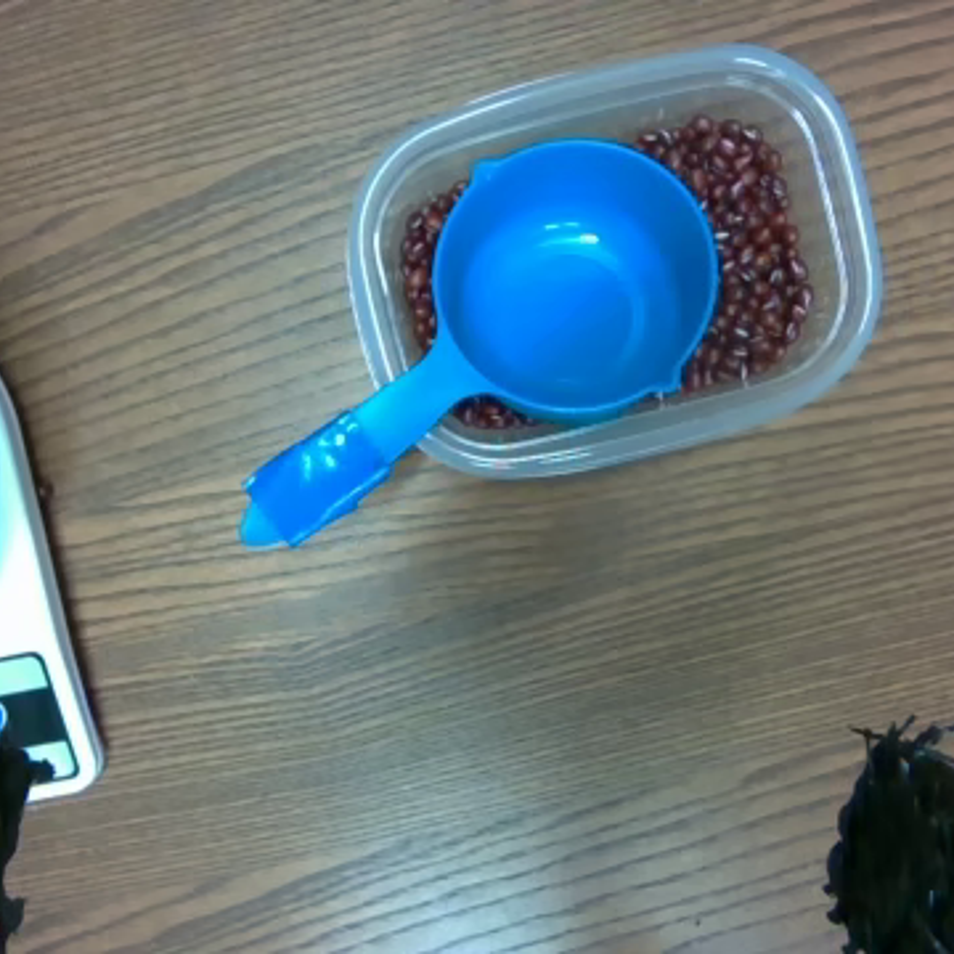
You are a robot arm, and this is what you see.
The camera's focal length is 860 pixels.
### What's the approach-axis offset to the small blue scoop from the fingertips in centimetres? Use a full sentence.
Along where the gripper points, the separation between its tips and the small blue scoop is 23.8 cm.

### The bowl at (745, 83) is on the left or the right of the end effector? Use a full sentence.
Aligning the TCP with the bowl at (745, 83) requires a shift to the right.

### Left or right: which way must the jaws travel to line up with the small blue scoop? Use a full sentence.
To reach the small blue scoop, the hand has to go right.

